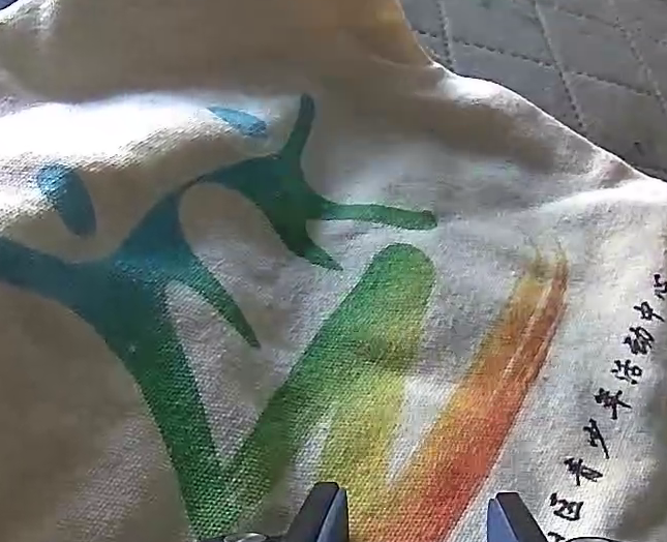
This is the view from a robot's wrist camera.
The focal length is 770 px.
<question>What depth does the camera see the cream canvas shopping bag near [235, 288] at? Measure in cm.</question>
<answer>20.0</answer>
<question>For this image, determine the depth of the spot at [412, 296]. Measure in cm.</question>
<answer>21.5</answer>
<question>So how far away from us is the spot at [93, 341] in this picture? Measure in cm.</question>
<answer>16.8</answer>
<question>Can you measure the spot at [412, 296] to the cream canvas shopping bag near [235, 288]? Measure in cm.</question>
<answer>4.9</answer>
<question>Identify the one closer to the camera: the spot at [42, 314] or the spot at [271, 234].</question>
<answer>spot at [42, 314]</answer>
<question>Give the 3D distance separating the spot at [93, 341] and the spot at [42, 314]. Measure in cm.</question>
<answer>1.3</answer>
